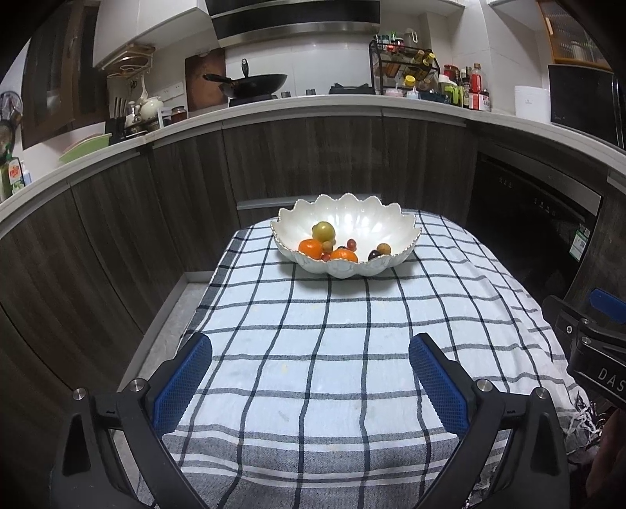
### Is the checked cloth seen at 325,352 set back farther from the camera than the scalloped white bowl seen at 391,231? Write 1 for yes and 0 for no.
0

### i need the depth for the point at 231,460
17.5 centimetres

### Depth to the point at 297,363, please.
27.6 centimetres

### How far does the camera sit from the point at 263,211?
94.9 centimetres

